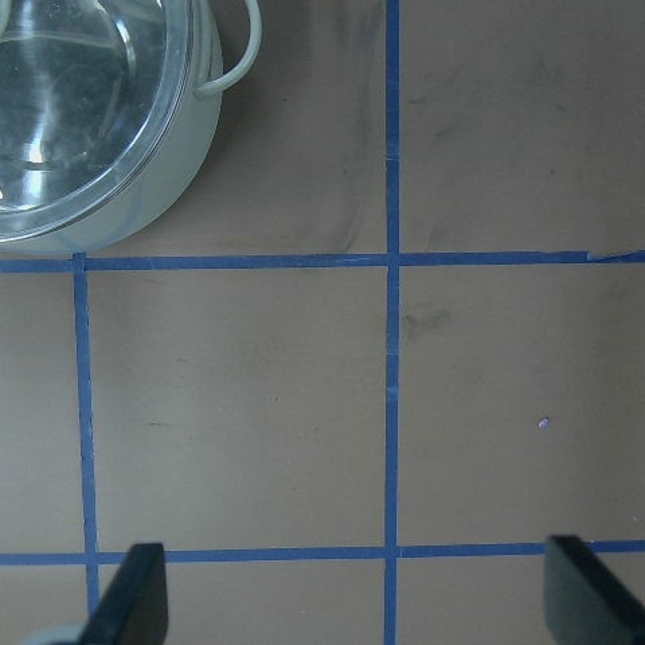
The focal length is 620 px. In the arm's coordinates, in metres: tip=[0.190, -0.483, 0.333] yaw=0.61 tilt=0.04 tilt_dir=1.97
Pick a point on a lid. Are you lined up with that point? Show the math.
Lid: at (45, 133)
Spot straight below the gripper: (317, 375)
Gap right in the image ≈ -0.175 m
Gap up in the image ≈ 0.171 m
Image right, in the arm's axes = (cos(yaw), sin(yaw)) = (cos(0.61), sin(0.61)) = (0.820, 0.573)
Image up, in the arm's axes = (-sin(yaw), cos(yaw)) = (-0.573, 0.820)
Move = gap right × image right + gap up × image up = -0.175 × (0.820, 0.573) + 0.171 × (-0.573, 0.820) = (-0.241, 0.040) m
New position = tip + move = (0.190, -0.483) + (-0.241, 0.040) = (-0.051, -0.443) m
Distance to move = √((-0.241)² + 0.040²) = 0.244 m
Lined up (within 0.02 m)? 0.244 ≥ 0.02, so no
